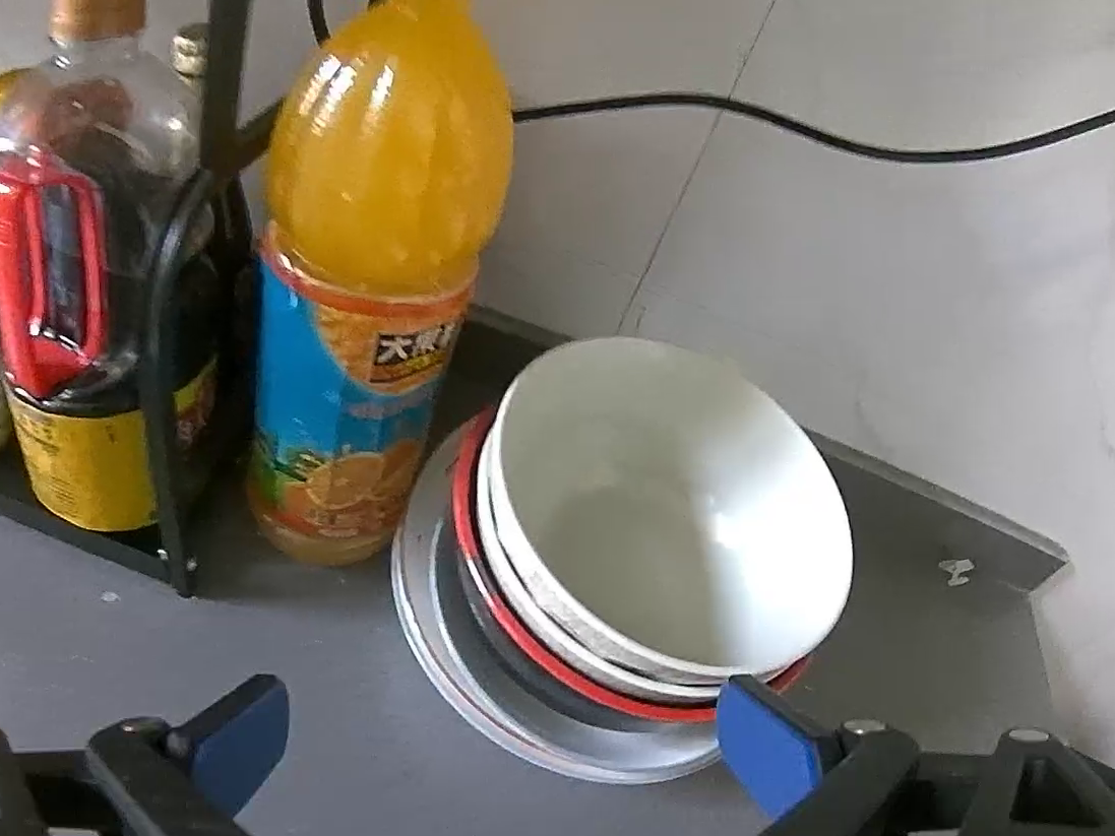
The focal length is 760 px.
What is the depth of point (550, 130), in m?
0.39
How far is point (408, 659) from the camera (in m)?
0.38
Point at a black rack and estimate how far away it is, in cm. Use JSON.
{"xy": [171, 530], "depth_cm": 33.4}
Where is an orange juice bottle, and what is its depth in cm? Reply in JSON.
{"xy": [391, 145], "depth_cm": 22.8}
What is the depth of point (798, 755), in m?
0.11
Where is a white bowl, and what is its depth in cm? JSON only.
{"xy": [668, 512], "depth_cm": 36.9}
